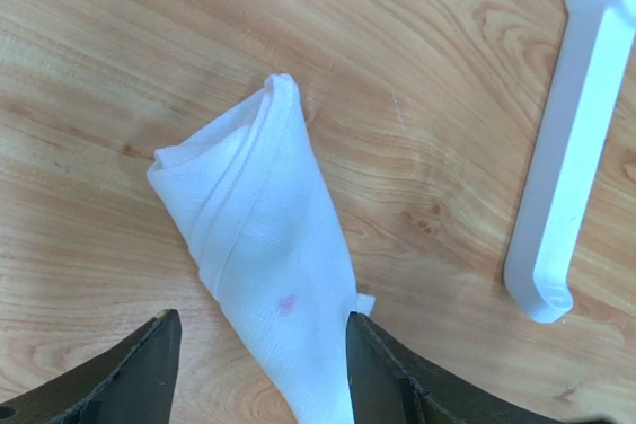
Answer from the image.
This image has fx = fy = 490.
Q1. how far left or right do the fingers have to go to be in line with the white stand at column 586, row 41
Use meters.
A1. 0.164 right

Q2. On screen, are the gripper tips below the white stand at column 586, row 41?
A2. yes

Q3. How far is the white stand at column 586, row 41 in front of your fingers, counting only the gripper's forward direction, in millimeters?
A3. 164

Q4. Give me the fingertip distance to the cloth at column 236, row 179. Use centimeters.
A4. 5.0

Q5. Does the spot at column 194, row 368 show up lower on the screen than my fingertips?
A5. yes

